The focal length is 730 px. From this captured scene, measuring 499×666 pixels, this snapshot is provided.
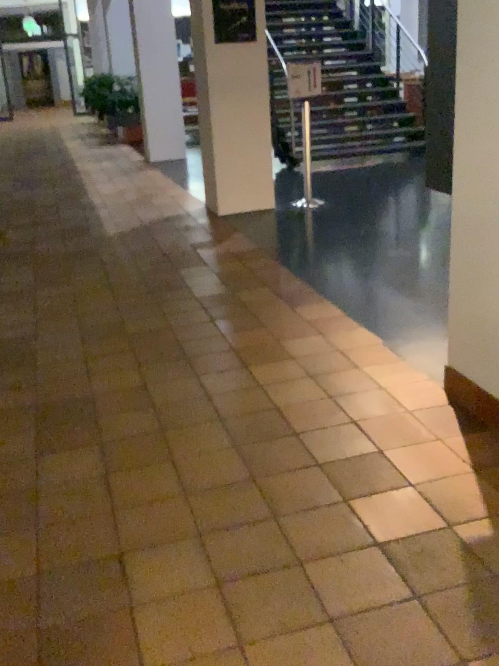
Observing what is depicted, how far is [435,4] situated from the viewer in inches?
112

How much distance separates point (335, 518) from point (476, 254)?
1.19m

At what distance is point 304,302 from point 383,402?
55.7 inches

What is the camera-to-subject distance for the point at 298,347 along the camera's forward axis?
381 centimetres

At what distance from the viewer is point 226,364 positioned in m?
3.66

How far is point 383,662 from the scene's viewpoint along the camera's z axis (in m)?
1.85

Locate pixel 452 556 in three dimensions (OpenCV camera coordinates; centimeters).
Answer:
(60, 66, 220)

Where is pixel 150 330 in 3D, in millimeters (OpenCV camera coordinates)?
(-560, -18, 4175)

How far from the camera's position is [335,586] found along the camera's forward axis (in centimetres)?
212

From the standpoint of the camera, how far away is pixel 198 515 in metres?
2.49

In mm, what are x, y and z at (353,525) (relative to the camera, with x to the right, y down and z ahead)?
(330, 611, 2374)

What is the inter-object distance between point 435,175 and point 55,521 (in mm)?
2015

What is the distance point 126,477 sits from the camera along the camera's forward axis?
2740 mm

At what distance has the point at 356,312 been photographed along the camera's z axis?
425 cm

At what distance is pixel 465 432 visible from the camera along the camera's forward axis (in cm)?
290

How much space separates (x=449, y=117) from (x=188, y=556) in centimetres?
191

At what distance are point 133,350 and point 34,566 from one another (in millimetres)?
1727

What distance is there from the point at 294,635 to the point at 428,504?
71 cm
